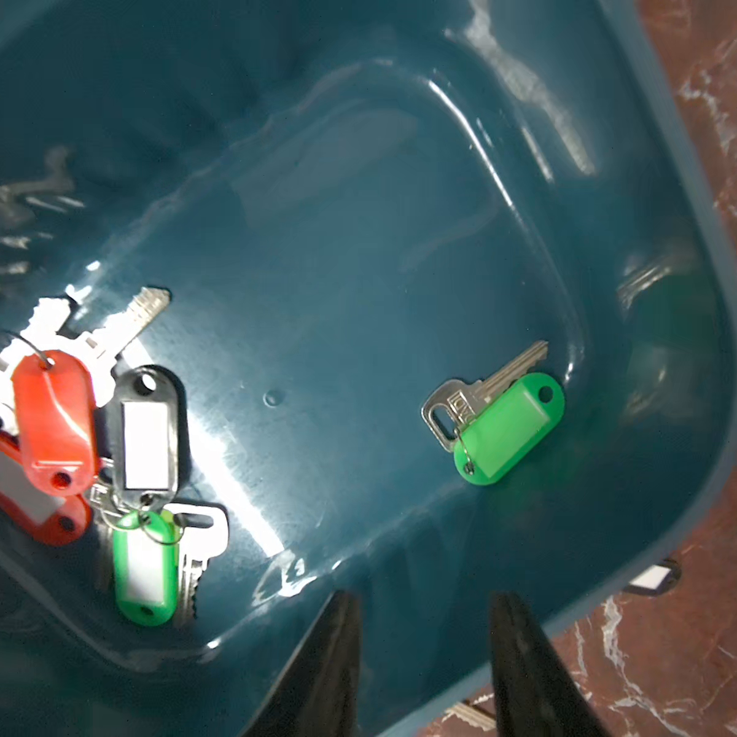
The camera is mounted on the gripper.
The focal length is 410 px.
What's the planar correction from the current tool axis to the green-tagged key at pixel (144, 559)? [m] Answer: left 0.105 / down 0.040
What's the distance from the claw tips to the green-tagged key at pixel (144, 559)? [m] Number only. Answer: 0.122
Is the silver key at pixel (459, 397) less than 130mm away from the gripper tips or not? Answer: yes
